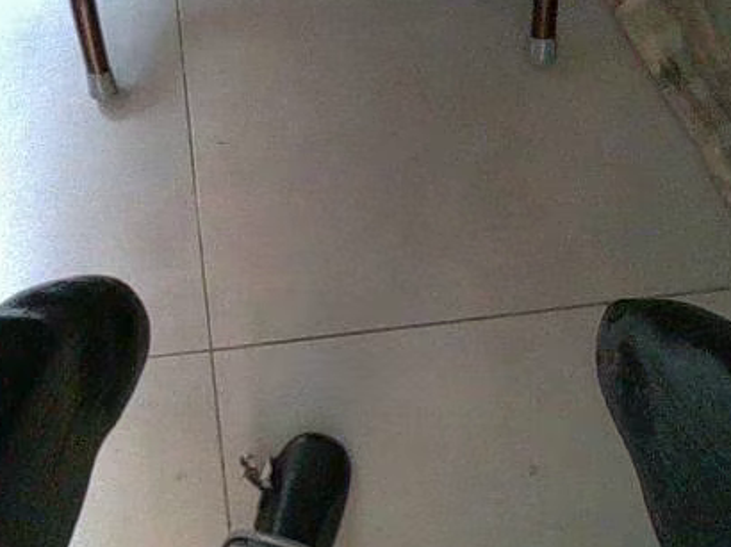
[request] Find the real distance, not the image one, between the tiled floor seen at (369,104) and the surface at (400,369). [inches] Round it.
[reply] Straight-line distance, the tiled floor seen at (369,104) to the surface at (400,369): 9 in.
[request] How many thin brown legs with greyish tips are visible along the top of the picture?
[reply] Two such legs are visible.
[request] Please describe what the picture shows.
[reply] The picture shows a pale floor with dark joint lines, a black shoe-like object with a small ornament near the bottom, dark rounded shapes at the left and right edges, and slender brown furniture legs at the top.
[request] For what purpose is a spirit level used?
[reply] A spirit level is used to check whether a surface is perfectly horizontal or vertical.
